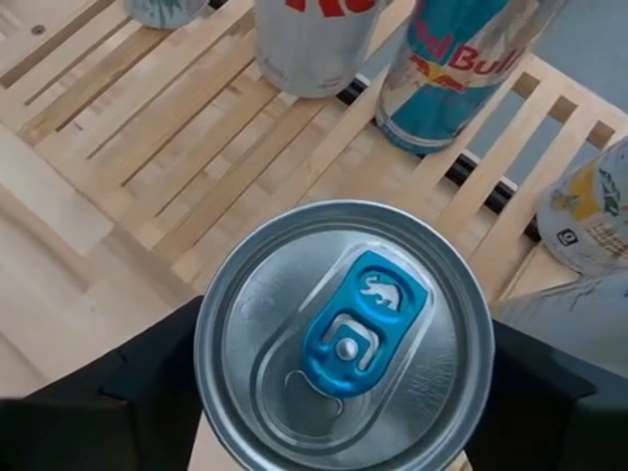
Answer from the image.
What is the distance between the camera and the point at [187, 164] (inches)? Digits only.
9.4

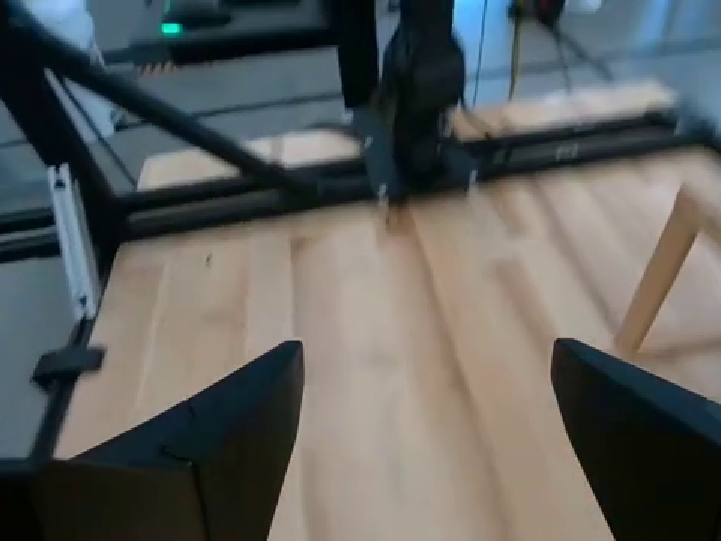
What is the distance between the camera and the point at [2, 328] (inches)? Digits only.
64.8

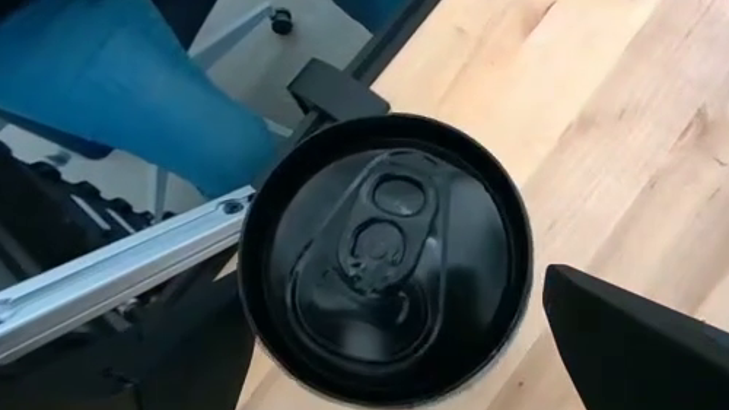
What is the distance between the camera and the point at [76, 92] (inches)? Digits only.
25.5

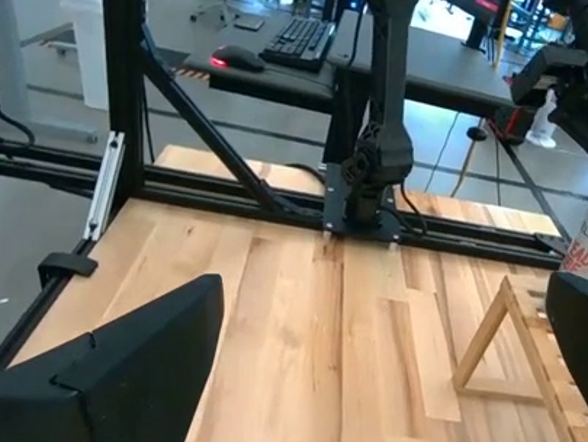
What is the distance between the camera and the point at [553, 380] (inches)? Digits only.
13.9

